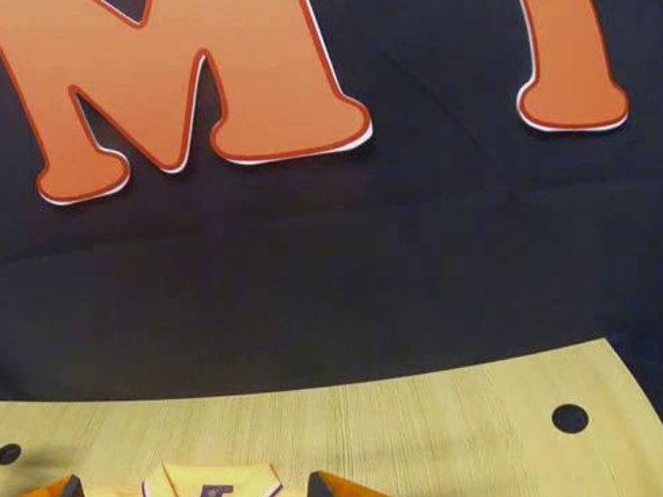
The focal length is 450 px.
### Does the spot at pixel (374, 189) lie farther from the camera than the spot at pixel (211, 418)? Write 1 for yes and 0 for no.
0

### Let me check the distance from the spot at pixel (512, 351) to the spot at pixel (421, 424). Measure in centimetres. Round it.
Approximately 18 cm.

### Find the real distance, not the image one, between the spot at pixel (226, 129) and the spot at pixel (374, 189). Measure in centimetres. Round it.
Approximately 16 cm.

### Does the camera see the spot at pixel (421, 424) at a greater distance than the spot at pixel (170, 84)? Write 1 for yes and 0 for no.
1

